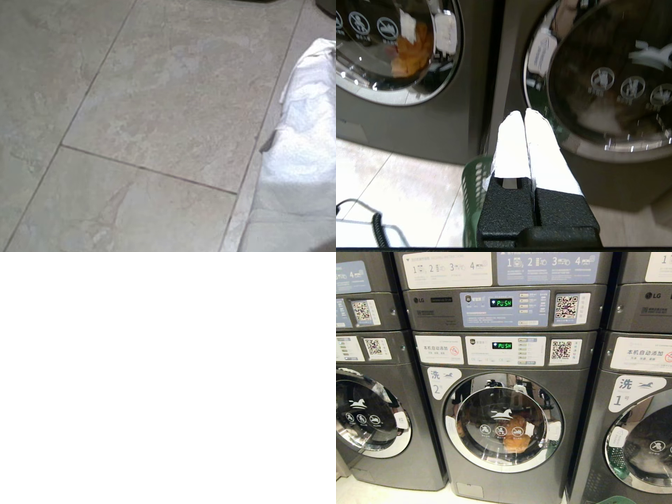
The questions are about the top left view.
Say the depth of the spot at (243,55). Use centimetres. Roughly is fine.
Looking through the camera, the spot at (243,55) is about 112 centimetres away.
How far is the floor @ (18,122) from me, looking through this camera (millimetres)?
The floor @ (18,122) lies at roughly 1229 millimetres from the camera.
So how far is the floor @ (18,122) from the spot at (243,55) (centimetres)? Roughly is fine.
As the crow flies, the floor @ (18,122) to the spot at (243,55) is 51 centimetres.
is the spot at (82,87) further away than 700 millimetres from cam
Yep.
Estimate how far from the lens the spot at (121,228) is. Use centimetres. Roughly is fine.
From the lens, the spot at (121,228) is about 104 centimetres away.
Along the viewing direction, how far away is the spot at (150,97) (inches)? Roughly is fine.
The spot at (150,97) is at a depth of 45 inches.
